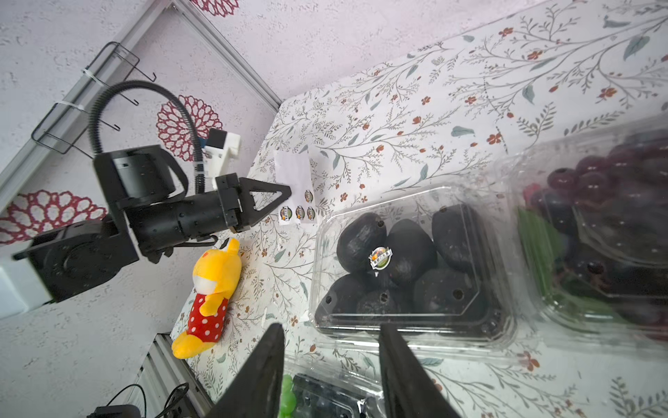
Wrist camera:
> Is the red polka-dot dress on the left or right of the gripper as seen in the photo?
left
> Relative to the hand, does the yellow toy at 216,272 fall on the left or right?
left
> Forward gap along the gripper's pointing direction between gripper tips and the red polka-dot dress?
22.2 centimetres
> How big is the gap between the gripper tips and the small sticker at 381,254?
14.9 centimetres
